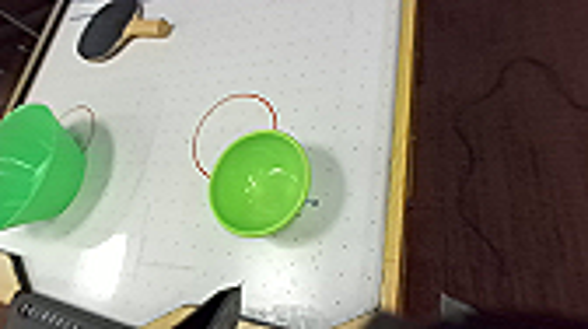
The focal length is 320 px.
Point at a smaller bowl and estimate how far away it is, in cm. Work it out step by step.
Location: (260, 183)
Edge pixels: (227, 150), (291, 214)
Span in the image = sqrt((291 - 227)^2 + (214 - 150)^2) = 91 px
True span ≈ 9.7 cm
Depth = focal length * true span / span in the image = 320 * 9.7 / 91 = 34.1 cm
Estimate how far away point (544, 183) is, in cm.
89.3
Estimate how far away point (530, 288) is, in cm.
83.6
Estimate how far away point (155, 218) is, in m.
0.411
